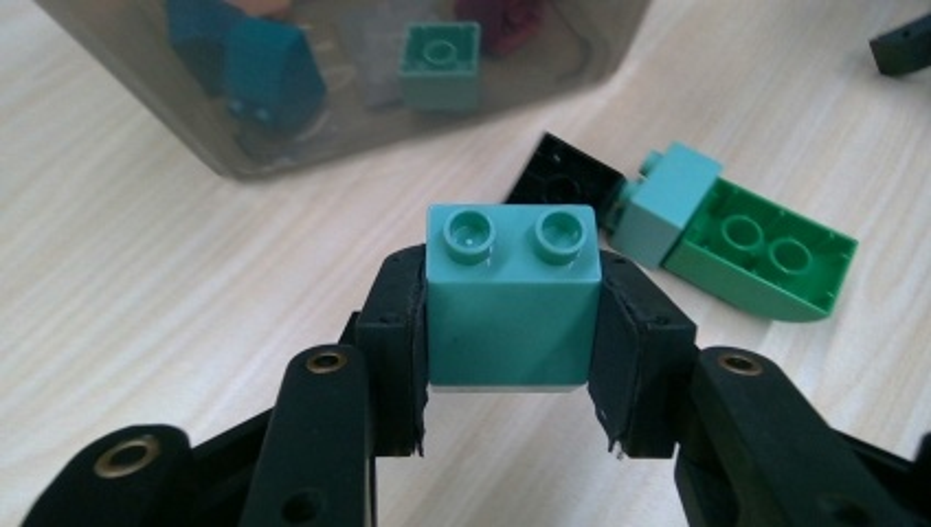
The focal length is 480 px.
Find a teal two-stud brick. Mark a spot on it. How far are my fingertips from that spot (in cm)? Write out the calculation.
Where the fingertips would meet: at (505, 295), depth ≈ 11.4 cm
Teal two-stud brick: at (510, 297), depth ≈ 9.1 cm
Forward = object depth − fingertip depth = 9.1 − 11.4 = -2.3 cm
Right of the fingertips ≈ -0.1 cm
Down from the fingertips ≈ -0.1 cm
Straight-line distance = √(forward² + right² + down²) = √((-2.3)² + (-0.1)² + (-0.1)²) = 2.3 cm
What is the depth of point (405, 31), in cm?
15.9
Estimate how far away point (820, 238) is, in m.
0.158
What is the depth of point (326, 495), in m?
0.048
